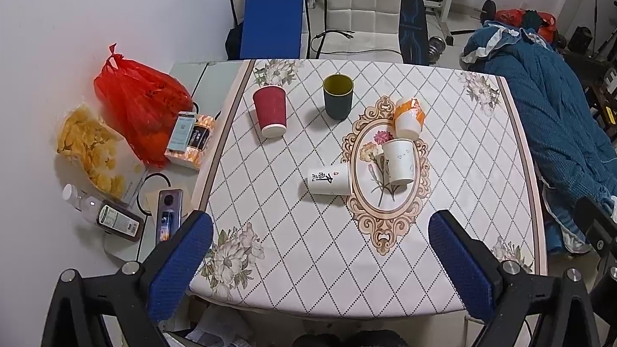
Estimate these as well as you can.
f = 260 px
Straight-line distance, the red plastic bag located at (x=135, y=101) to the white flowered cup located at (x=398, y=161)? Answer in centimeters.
63.8 centimeters.
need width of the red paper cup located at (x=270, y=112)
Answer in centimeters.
7.4 centimeters.
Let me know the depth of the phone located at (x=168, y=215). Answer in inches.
20.8 inches.
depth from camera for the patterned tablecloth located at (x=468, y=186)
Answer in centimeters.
54.5 centimeters.
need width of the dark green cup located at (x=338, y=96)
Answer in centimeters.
6.6 centimeters.
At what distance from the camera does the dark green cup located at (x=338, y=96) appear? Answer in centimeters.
57.4 centimeters.
